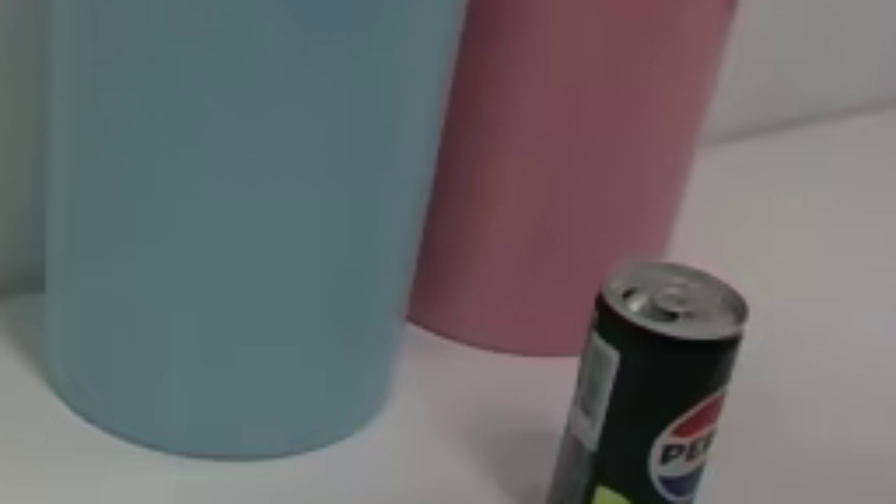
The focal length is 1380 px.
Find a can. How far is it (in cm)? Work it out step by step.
Pixel: (652, 383)
Edge pixels: (575, 400), (710, 434)
Size in pixels = sqrt((710 - 575)^2 + (434 - 400)^2) = 139 px
True size: about 4.6 cm
Distance = focal length * true size / size in pixels = 1380 * 4.6 / 139 = 45.7 cm
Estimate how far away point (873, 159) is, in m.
0.89
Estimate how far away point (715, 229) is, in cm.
76.3
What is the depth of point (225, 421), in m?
0.51
